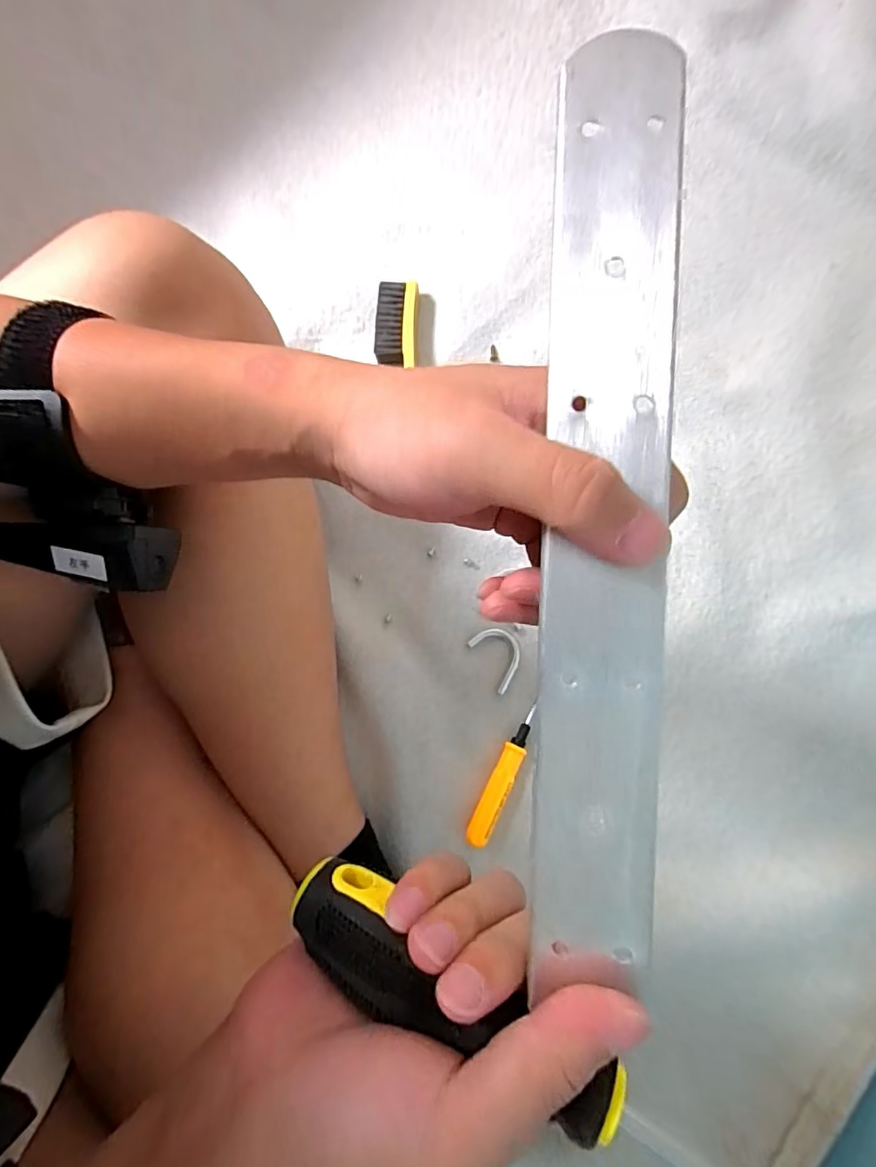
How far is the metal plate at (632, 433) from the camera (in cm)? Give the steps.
Edge pixels: (626, 30), (589, 984)
Physical size ≈ 26.4 cm
Size in pixels = √((626 - 589)² + (984 - 30)²) = 955 px
Focal length ≈ 520 px
Distance = focal length × physical size / size in pixels = 520 × 26.4 / 955 = 14.4 cm
